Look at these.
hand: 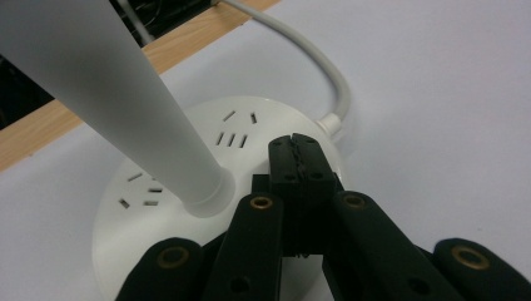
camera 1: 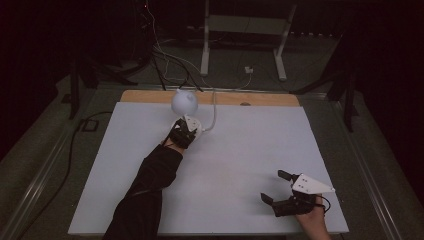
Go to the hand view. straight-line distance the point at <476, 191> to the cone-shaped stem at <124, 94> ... 14 centimetres.
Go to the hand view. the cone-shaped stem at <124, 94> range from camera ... 6 centimetres.
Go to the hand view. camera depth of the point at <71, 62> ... 5 centimetres.
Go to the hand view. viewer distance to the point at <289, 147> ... 10 centimetres.
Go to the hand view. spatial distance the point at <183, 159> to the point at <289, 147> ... 4 centimetres.
